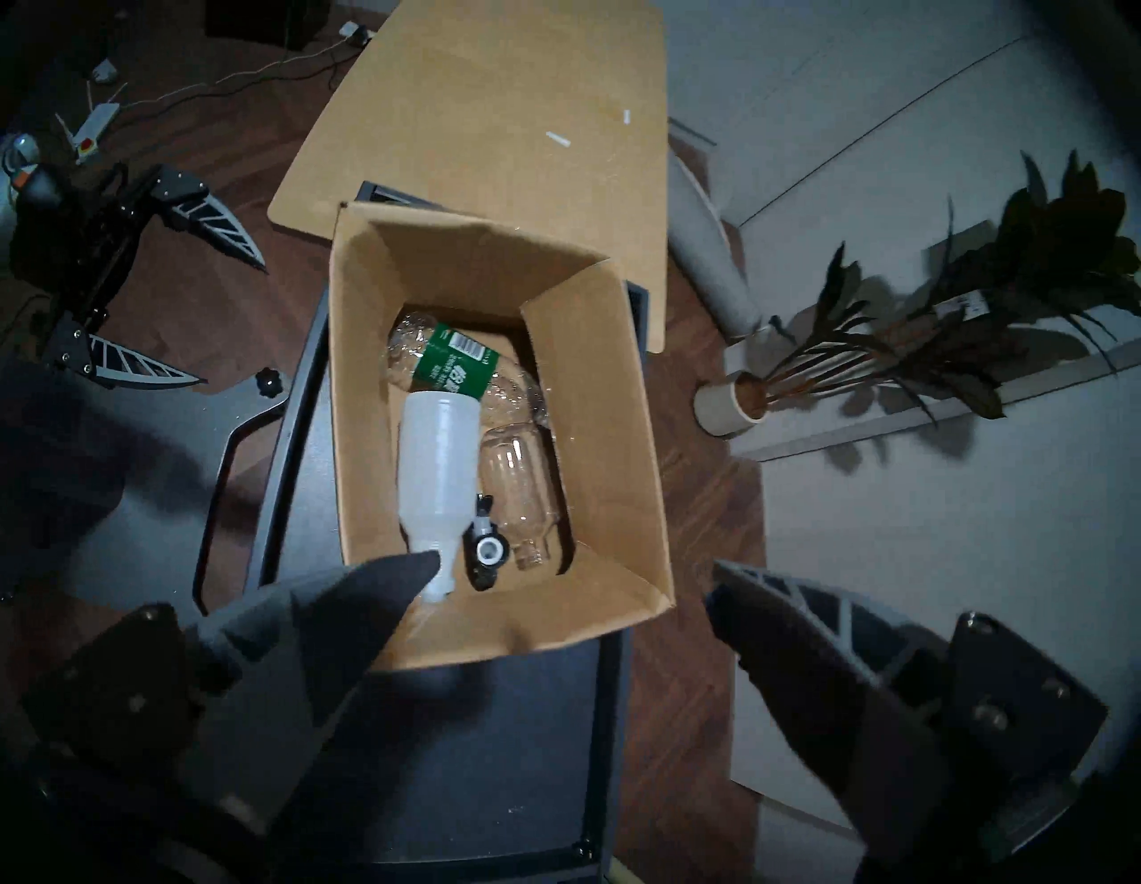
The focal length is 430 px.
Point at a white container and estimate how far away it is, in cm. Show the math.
Location: (719, 412)
Endpoints: (719, 383), (734, 432)
Apparent size = sqrt((734 - 719)**2 + (432 - 383)**2) = 51 px
Real size ~ 20.9 cm
Distance = focal length * real size / apparent size = 430 * 20.9 / 51 = 176.2 cm
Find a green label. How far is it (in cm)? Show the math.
Location: (457, 363)
Endpoints: (424, 350), (490, 380)
Apparent size = sqrt((490 - 424)**2 + (380 - 350)**2) = 72 px
Real size ~ 6.5 cm
Distance = focal length * real size / apparent size = 430 * 6.5 / 72 = 38.8 cm
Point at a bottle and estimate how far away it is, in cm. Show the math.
Location: (513, 458)
Endpoints: (504, 426), (534, 567)
Apparent size = sqrt((534 - 504)**2 + (567 - 426)**2) = 144 px
Real size ~ 14.3 cm
Distance = focal length * real size / apparent size = 430 * 14.3 / 144 = 42.7 cm
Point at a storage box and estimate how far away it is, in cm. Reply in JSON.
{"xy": [493, 274], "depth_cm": 38.7}
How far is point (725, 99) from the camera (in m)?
1.985
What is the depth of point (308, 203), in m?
0.506
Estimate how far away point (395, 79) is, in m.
0.611
